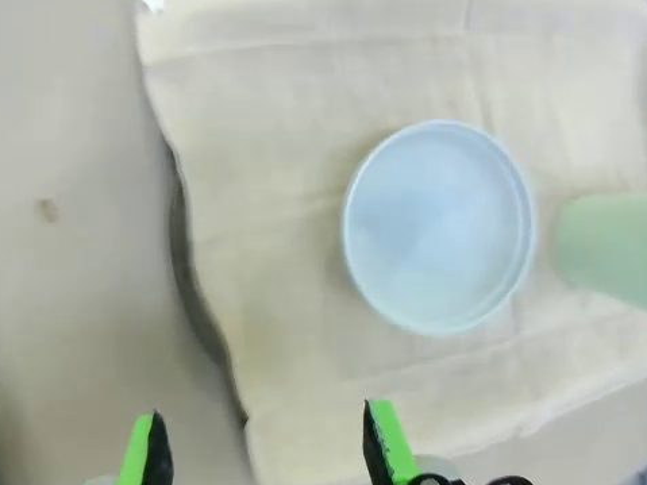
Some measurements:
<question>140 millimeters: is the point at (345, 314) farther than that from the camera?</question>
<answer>Yes</answer>
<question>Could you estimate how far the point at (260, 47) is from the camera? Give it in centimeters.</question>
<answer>25.6 centimeters or so.</answer>
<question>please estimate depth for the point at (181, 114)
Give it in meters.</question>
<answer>0.244 meters, roughly.</answer>
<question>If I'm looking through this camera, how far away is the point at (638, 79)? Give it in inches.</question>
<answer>13.2 inches or so.</answer>
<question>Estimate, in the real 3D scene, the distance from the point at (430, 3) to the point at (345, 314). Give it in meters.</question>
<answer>Estimated: 0.202 meters.</answer>
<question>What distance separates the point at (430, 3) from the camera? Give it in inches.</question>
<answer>Somewhere near 11.0 inches.</answer>
